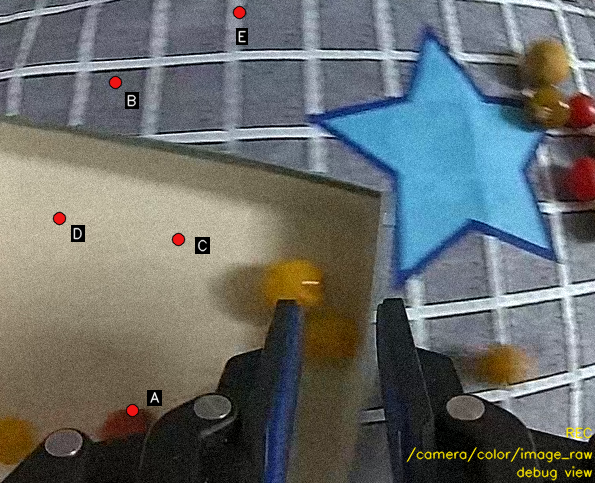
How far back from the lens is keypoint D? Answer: 0.209 m
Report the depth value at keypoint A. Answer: 0.192 m
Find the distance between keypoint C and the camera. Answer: 0.210 m
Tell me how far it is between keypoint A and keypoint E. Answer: 0.202 m
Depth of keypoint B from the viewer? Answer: 0.226 m
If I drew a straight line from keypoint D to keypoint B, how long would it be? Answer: 0.073 m
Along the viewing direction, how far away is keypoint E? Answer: 0.237 m
